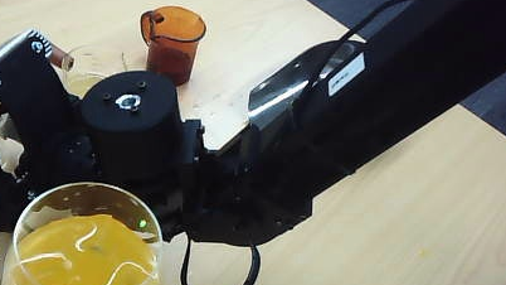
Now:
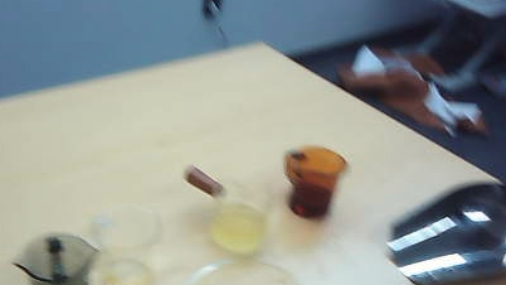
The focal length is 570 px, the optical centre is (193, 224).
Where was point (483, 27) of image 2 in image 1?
out of view
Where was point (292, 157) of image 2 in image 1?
[149, 19]
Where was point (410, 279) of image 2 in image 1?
hidden
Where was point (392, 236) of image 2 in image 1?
[250, 105]
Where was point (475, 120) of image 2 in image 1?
out of view
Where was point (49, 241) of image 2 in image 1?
out of view
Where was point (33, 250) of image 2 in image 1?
out of view
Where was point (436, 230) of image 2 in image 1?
[291, 94]
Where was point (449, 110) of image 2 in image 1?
out of view
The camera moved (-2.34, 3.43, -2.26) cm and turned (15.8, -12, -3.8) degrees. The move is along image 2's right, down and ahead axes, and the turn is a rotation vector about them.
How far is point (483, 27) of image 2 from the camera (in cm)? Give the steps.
In image 1: out of view, so can't triangulate
Estimated depth ~ 328.1 cm
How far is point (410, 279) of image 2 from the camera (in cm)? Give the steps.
In image 1: hidden, so can't triangulate
Estimated depth ~ 58.6 cm
